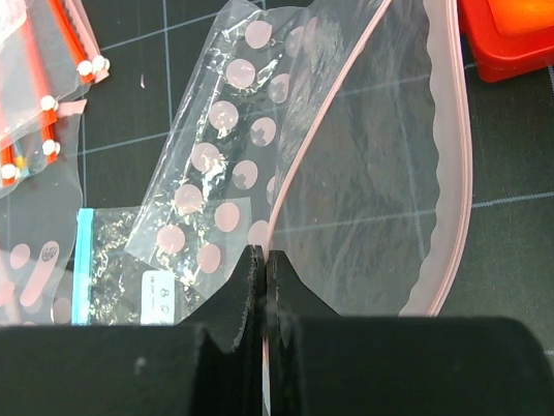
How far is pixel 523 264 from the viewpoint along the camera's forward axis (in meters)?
0.287

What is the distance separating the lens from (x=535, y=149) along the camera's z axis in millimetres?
293

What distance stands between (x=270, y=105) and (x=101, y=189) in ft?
0.622

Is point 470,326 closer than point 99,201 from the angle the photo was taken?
Yes

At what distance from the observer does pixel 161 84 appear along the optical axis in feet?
1.302

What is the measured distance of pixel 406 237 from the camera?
31.1 cm

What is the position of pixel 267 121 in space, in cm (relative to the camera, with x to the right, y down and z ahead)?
(-0.9, -7.6, 35.8)

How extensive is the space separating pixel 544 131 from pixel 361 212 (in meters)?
0.143

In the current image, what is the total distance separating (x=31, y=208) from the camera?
42.2 cm

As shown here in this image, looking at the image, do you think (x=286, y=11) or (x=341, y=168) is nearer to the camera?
(x=341, y=168)

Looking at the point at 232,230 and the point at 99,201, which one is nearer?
the point at 232,230

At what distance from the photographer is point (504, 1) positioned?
25.9 centimetres

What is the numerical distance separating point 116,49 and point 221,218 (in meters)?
0.219

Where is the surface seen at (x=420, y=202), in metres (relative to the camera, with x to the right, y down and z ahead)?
(0.110, -0.004, 0.311)

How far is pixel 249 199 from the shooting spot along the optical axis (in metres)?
0.355

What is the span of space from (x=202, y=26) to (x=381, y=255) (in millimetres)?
273

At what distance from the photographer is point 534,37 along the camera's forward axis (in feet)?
0.756

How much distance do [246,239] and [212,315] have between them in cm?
26.5

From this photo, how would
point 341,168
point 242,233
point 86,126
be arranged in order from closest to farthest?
1. point 341,168
2. point 242,233
3. point 86,126

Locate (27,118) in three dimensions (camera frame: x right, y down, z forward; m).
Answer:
(-0.267, -0.096, 0.430)

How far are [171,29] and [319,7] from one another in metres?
0.150

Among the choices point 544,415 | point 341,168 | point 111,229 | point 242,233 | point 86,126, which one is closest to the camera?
point 544,415

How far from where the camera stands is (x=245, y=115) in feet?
1.200
